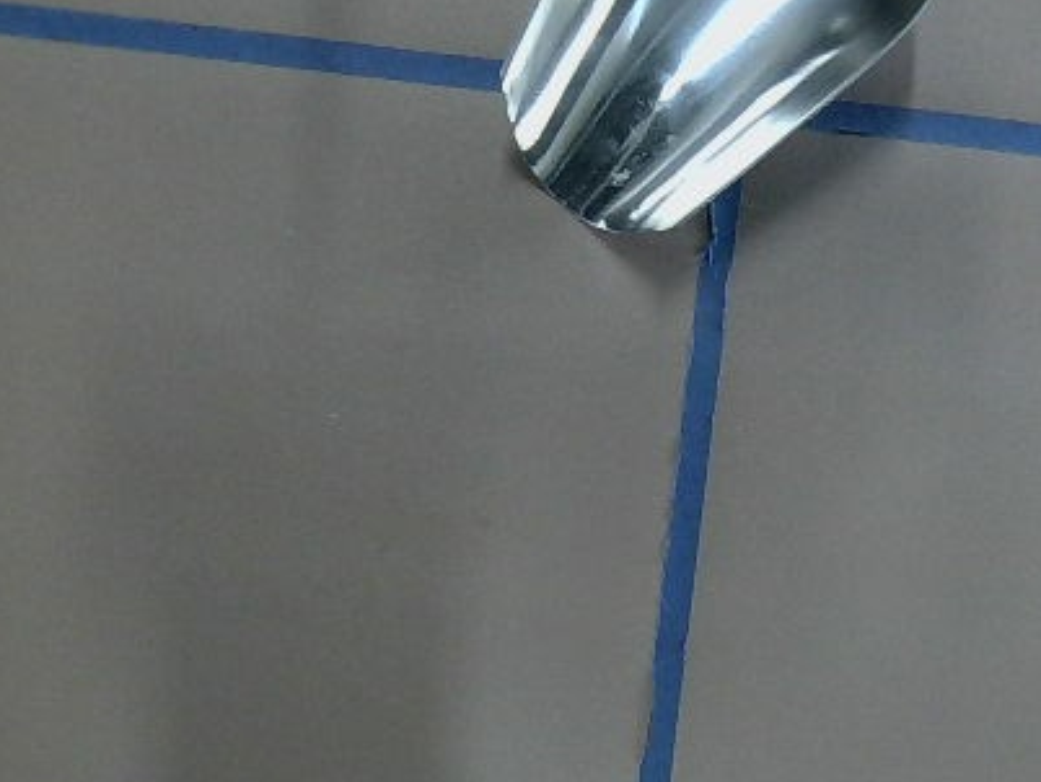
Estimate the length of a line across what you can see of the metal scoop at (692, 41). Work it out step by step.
Actual size ≈ 10.7 cm
Edges: (521, 41), (894, 41)
Size in the image = 894 - 521 = 373 px
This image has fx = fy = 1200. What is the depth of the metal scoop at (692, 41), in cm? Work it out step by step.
Depth = focal length * actual size / size in the image = 1200 * 10.7 / 373 = 34.4 cm
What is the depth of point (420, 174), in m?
0.37
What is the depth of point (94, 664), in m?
0.37
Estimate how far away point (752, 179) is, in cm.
36.9
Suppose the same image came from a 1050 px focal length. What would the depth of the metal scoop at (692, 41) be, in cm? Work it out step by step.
Depth = focal length * actual size / size in the image = 1050 * 10.7 / 373 = 30.1 cm
